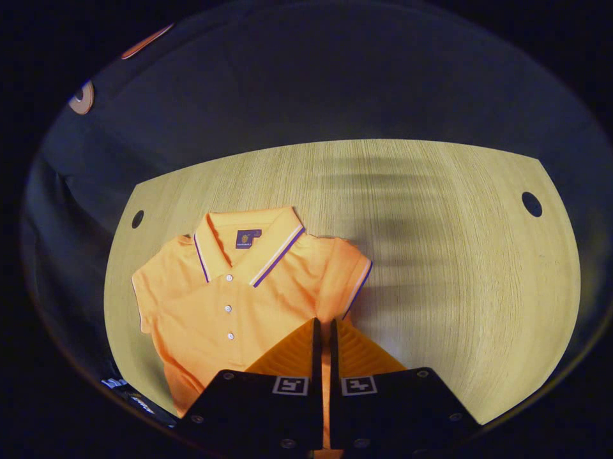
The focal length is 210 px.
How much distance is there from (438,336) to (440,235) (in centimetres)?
14.1

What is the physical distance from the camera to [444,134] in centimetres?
24.5

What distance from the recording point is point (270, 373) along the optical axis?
0.074 meters

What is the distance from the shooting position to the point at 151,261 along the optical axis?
12.15 inches

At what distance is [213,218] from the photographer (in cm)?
31.4

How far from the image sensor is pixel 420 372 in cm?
5.7

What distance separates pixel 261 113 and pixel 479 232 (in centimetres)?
36.8

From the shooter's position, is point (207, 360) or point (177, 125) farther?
point (177, 125)

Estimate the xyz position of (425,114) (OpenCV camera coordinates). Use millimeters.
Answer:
(168, -193, 216)

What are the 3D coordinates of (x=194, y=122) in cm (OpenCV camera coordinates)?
(-19.7, -20.9, 27.1)

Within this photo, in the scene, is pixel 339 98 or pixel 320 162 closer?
pixel 339 98

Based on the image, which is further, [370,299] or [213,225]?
[213,225]

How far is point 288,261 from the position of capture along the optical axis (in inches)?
10.20

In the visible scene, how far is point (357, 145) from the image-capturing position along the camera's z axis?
310mm

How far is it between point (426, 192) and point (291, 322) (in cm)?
26.5

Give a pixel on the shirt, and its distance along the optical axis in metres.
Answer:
(243,299), 0.246 metres

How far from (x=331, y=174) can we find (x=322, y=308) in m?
0.224

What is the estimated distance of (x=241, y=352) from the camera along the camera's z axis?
8.42 inches
